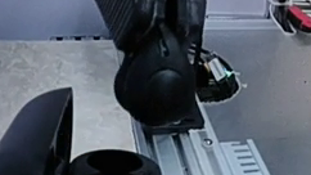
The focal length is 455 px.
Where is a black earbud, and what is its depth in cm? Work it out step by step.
Position in the image: (156, 91)
Endpoints: (132, 53), (187, 113)
Size in the image = sqrt((187 - 132)**2 + (113 - 53)**2) = 81 px
Physical size ~ 1.8 cm
Distance from the camera = focal length * physical size / size in the image = 455 * 1.8 / 81 = 10.1 cm
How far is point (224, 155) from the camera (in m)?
0.457
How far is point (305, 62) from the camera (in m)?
0.633
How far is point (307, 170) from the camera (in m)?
0.432
